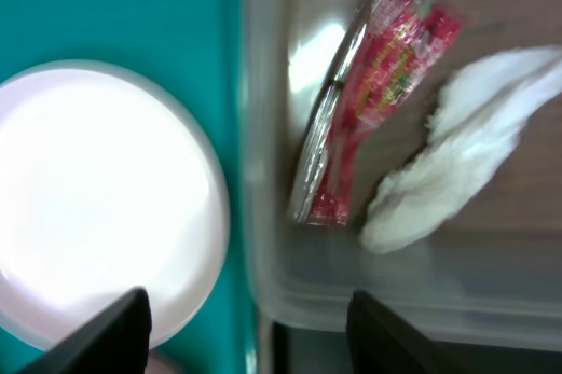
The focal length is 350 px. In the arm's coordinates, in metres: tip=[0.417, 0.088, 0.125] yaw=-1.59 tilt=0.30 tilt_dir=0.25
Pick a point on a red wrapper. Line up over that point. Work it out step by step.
Red wrapper: at (414, 26)
Where the gripper would land: (264, 207)
Error right in the image ≈ 0.075 m
Error up in the image ≈ 0.100 m
Image right, in the arm's axes = (cos(yaw), sin(yaw)) = (cos(-1.59), sin(-1.59)) = (-0.019, -1.000)
Image up, in the arm's axes = (-sin(yaw), cos(yaw)) = (1.000, -0.019)
Move = error right × image right + error up × image up = 0.075 × (-0.019, -1.000) + 0.100 × (1.000, -0.019) = (0.099, -0.077) m
New position = tip + move = (0.417, 0.088) + (0.099, -0.077) = (0.516, 0.011) m
Distance to move = √(0.099² + (-0.077)²) = 0.125 m
Lined up to begin with (within 0.02 m)? 0.125 ≥ 0.02, so no
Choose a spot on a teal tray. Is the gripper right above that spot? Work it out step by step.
Teal tray: at (162, 31)
Where the gripper would land: (264, 207)
Error right in the image ≈ -0.063 m
Error up in the image ≈ 0.106 m
Image right, in the arm's axes = (cos(yaw), sin(yaw)) = (cos(-1.59), sin(-1.59)) = (-0.019, -1.000)
Image up, in the arm's axes = (-sin(yaw), cos(yaw)) = (1.000, -0.019)
Move = error right × image right + error up × image up = -0.063 × (-0.019, -1.000) + 0.106 × (1.000, -0.019) = (0.107, 0.061) m
New position = tip + move = (0.417, 0.088) + (0.107, 0.061) = (0.524, 0.149) m
Distance to move = √(0.107² + 0.061²) = 0.123 m
Lined up (within 0.02 m)? 0.123 ≥ 0.02, so no
